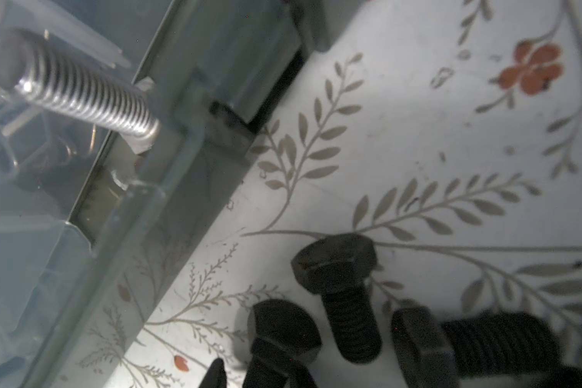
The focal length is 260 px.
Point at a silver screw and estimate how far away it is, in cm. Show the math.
Position in the image: (54, 82)
Opposite edges: (63, 114), (87, 66)
Apparent size = sqrt((87 - 63)^2 + (114 - 66)^2) = 54 px
Physical size: about 1.4 cm
Distance = focal length * physical size / apparent size = 260 * 1.4 / 54 = 6.7 cm
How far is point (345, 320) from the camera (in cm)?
7.2
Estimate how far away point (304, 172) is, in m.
0.090
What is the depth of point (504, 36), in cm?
7.0
